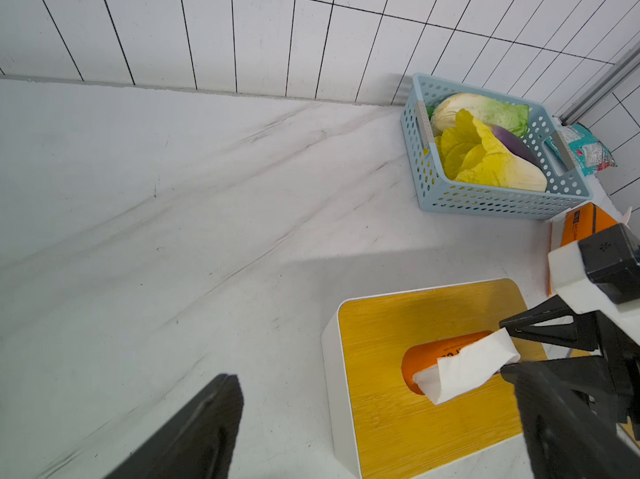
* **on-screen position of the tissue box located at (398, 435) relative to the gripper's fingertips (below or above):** below
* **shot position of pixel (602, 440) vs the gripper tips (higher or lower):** lower
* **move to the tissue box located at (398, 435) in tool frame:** 2.8 centimetres right, then 15.5 centimetres down, then 6.9 centimetres forward
